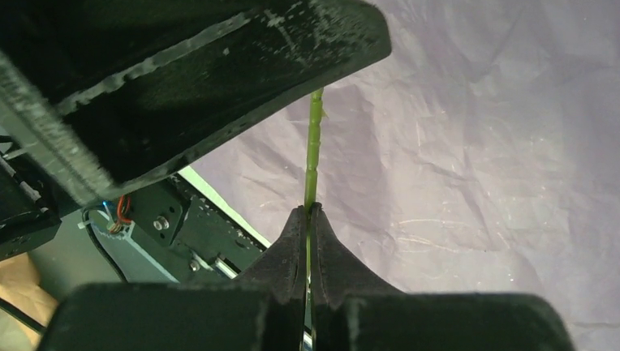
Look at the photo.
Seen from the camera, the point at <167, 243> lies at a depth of 13.1in.
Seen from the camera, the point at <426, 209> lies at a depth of 8.3in.
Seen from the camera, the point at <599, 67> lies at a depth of 5.8in.
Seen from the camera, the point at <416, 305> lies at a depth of 1.3in.
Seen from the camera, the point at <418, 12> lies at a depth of 6.6in.
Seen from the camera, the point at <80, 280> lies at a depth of 18.2in.
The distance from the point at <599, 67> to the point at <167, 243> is 13.3in.
